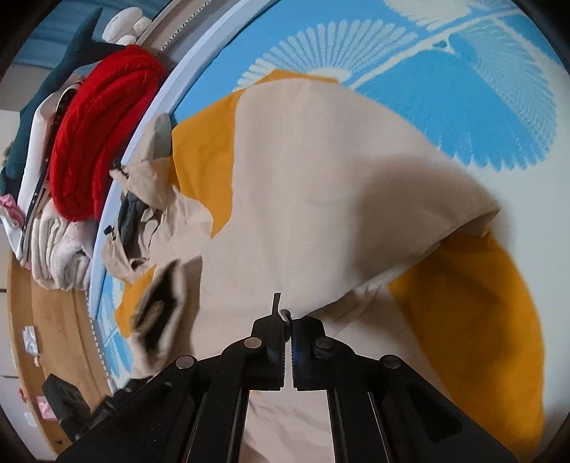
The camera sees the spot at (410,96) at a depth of one hundred thirty-four millimetres.
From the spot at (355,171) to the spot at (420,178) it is forty millimetres.
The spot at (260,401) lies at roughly one hundred seventy-six millimetres from the camera.
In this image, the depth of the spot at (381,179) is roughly one hundred ten millimetres.
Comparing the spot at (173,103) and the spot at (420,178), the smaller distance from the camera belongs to the spot at (420,178).
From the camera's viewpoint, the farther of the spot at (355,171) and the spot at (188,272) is the spot at (188,272).
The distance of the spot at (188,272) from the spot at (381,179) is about two hundred fifteen millimetres.
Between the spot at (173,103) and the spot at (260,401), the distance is five hundred six millimetres.
